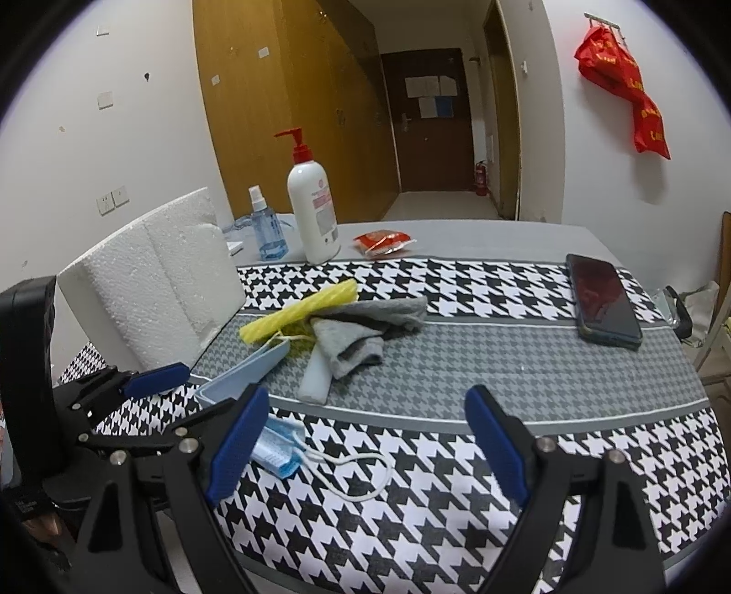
<question>Range to the point at (190,289)?
(A) 251 mm
(B) 410 mm</question>
<answer>A</answer>
<question>between the point at (357,437) and the point at (469,127) which is further from camera
(A) the point at (357,437)
(B) the point at (469,127)</question>
<answer>B</answer>
<question>Next: depth of the point at (287,95) minus depth of the point at (188,240).
(A) 814 mm
(B) 534 mm
(C) 350 mm</question>
<answer>A</answer>
<question>If I'm looking through this camera, how far away is the point at (570,134)?
(A) 747 mm
(B) 1520 mm
(C) 524 mm
(D) 1066 mm</question>
<answer>A</answer>
<question>Distance of the point at (150,205) from the lens?
(A) 1665 mm
(B) 588 mm
(C) 2801 mm
(D) 989 mm</question>
<answer>D</answer>
